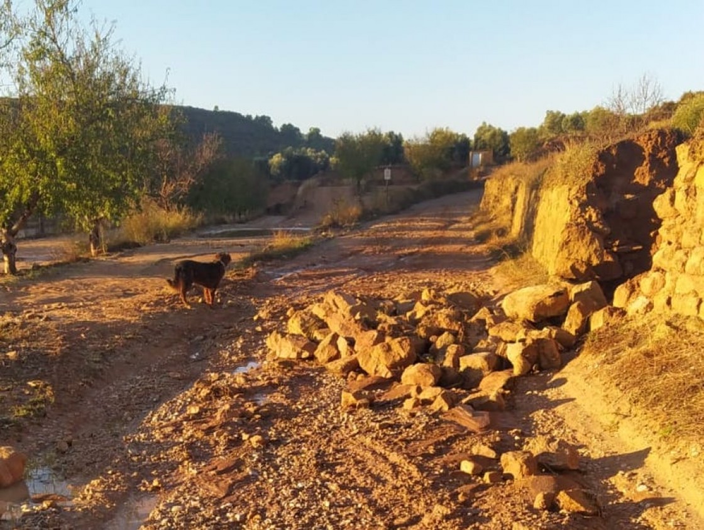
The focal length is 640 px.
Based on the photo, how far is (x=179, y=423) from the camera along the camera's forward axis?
6.81 metres

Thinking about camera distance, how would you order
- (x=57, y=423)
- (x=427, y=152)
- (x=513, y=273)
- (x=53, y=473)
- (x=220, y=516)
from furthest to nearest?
(x=427, y=152) → (x=513, y=273) → (x=57, y=423) → (x=53, y=473) → (x=220, y=516)

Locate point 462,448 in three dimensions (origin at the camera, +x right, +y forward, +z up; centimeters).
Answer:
(98, 566, -163)

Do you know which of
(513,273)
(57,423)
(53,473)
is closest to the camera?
(53,473)

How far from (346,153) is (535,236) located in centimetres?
4350

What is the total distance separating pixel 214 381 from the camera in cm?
822

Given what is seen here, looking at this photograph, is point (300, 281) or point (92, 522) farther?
point (300, 281)

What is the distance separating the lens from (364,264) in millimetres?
18672

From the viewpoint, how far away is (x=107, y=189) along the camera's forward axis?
54.9 ft

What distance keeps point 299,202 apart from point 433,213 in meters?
22.7

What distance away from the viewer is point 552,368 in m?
7.50

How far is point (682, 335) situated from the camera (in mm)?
6301

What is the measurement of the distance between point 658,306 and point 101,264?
1516cm

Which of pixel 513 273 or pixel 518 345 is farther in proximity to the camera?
pixel 513 273

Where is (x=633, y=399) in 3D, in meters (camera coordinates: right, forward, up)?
(2.57, 5.82, -1.23)

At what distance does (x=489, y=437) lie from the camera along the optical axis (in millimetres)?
5840

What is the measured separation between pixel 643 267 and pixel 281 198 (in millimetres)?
55166

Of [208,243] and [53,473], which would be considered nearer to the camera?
[53,473]

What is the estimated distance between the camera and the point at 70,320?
1062 centimetres

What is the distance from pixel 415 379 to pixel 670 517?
11.0ft

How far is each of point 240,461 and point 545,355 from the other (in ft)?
12.6

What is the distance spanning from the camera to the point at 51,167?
1515 centimetres

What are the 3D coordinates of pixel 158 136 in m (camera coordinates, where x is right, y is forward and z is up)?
(-6.80, 22.45, 4.52)
